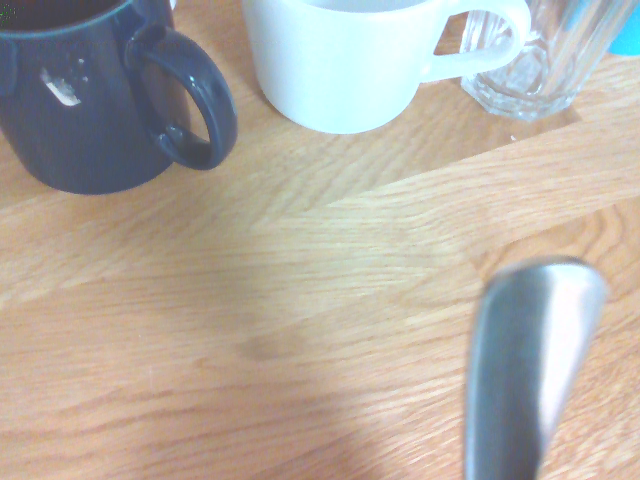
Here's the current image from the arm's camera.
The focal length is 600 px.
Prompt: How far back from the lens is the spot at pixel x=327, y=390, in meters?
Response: 0.24 meters.

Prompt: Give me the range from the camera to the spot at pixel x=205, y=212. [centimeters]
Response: 28 centimeters.

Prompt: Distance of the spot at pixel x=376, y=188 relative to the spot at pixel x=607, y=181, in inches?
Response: 5 inches.

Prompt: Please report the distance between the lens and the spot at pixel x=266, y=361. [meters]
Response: 0.24 meters.

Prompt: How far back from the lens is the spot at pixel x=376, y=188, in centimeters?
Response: 29 centimeters.

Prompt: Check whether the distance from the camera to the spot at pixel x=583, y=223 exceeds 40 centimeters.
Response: No.

